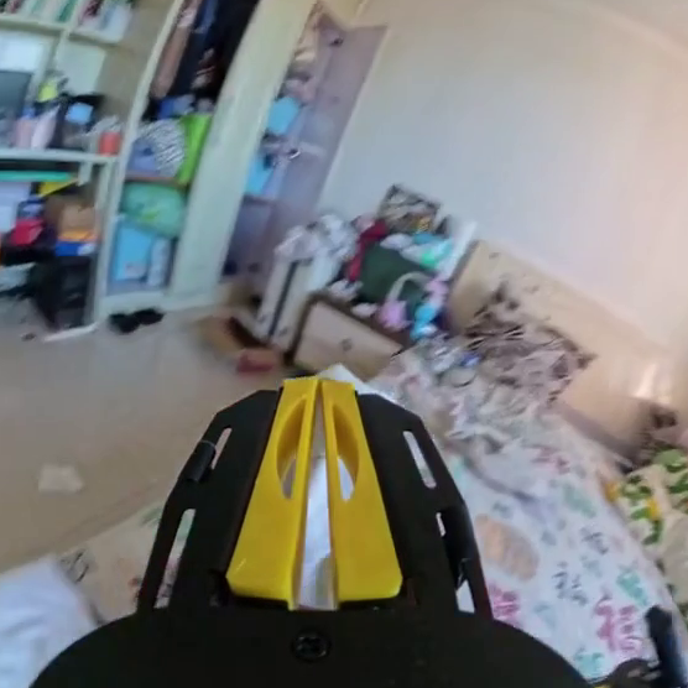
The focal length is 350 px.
From the camera's viewpoint, is pixel (296, 292) closer in than pixel (509, 374)? True or false?
Answer:
False
From the camera's viewpoint, is pixel (171, 232) closer in than pixel (108, 472)? True or false?
Answer:
False
From the camera's viewpoint, is pixel (50, 373) closer in than pixel (270, 348)? True or false?
Answer:
True
What's the depth to pixel (425, 239) in metres? Leave out the unit.
Answer:
2.15
How far apart, point to point, are pixel (425, 239) and pixel (509, 374) in metres? Leave out the unit.
Answer:
0.98
Estimate the real-world distance between pixel (50, 373) and pixel (296, 292). Report lengths in metres. Leave out the unit.
Answer:
1.54
